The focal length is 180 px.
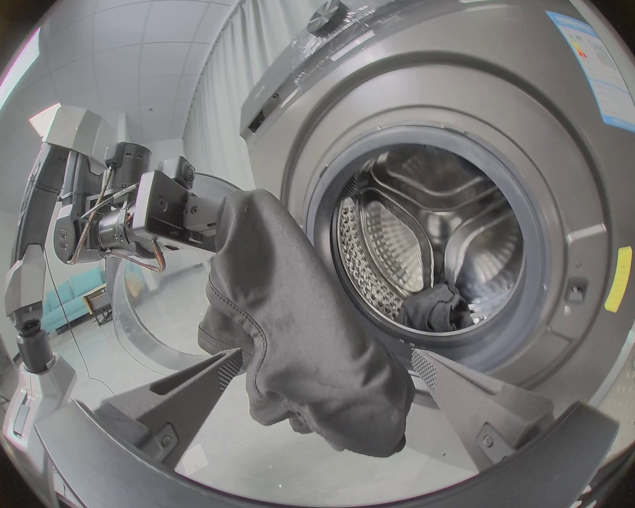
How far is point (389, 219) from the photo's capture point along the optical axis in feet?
1.63

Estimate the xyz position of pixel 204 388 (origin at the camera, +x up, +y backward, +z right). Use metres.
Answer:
(-0.058, -0.061, -0.050)

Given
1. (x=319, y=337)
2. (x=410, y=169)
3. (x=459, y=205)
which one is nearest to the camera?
(x=319, y=337)

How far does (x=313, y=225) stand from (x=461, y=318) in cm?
34.8

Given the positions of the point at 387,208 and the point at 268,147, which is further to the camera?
the point at 387,208

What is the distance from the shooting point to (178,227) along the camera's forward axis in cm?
13.6

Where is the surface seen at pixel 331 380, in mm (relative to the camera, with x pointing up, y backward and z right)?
(-79, -100, 9)

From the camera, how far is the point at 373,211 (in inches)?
20.84

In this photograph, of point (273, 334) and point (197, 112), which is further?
point (197, 112)

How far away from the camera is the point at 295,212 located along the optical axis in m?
0.32

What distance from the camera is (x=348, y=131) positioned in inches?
7.66

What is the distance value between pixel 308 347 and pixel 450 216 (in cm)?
42.4

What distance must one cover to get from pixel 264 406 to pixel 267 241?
157 millimetres

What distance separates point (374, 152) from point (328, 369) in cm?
21.0

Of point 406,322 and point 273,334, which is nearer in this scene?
point 273,334

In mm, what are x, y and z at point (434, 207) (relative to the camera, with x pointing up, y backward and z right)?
(111, -380, 274)

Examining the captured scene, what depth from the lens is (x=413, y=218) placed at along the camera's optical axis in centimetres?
42.7

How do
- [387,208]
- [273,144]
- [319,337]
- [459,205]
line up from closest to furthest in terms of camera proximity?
[319,337], [273,144], [459,205], [387,208]

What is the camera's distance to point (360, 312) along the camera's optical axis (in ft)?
1.12

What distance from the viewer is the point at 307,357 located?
107 millimetres

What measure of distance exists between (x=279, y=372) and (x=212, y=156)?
8.513ft

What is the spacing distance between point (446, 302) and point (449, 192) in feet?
0.80

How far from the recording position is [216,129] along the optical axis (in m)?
1.69
